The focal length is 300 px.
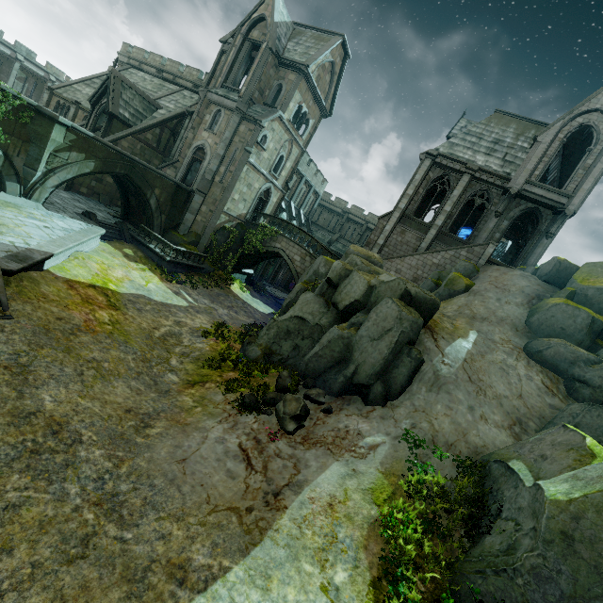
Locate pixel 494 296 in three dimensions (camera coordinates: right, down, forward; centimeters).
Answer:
(1093, -29, 1711)

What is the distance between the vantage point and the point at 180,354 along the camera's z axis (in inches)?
526

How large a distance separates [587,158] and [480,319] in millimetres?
15964

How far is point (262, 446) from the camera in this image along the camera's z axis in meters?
8.84

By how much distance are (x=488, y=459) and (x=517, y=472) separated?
4.14ft

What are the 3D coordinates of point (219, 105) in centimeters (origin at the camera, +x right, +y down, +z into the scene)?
(-693, -1643, 2534)

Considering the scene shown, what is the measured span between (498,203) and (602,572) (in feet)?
79.8

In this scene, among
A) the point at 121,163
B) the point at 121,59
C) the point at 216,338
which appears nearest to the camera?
the point at 216,338

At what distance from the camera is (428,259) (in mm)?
22922

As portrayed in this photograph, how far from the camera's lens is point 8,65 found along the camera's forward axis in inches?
1495

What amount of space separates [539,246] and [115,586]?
28315mm

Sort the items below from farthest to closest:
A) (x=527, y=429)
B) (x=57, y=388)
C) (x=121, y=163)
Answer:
(x=121, y=163), (x=527, y=429), (x=57, y=388)

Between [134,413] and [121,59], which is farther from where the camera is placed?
[121,59]

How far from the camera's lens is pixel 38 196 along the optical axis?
54.2 ft

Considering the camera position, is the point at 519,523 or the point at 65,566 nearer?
the point at 65,566

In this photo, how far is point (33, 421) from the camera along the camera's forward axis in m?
6.60

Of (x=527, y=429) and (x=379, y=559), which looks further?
(x=527, y=429)

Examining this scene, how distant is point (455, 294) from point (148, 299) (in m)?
17.8

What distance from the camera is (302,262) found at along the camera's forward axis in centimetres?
2611

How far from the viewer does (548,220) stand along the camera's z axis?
73.6 ft

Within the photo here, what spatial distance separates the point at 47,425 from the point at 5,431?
0.72 metres

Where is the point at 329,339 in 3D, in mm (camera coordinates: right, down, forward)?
(1100, 1511, 11938)

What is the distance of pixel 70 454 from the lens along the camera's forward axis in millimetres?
6625
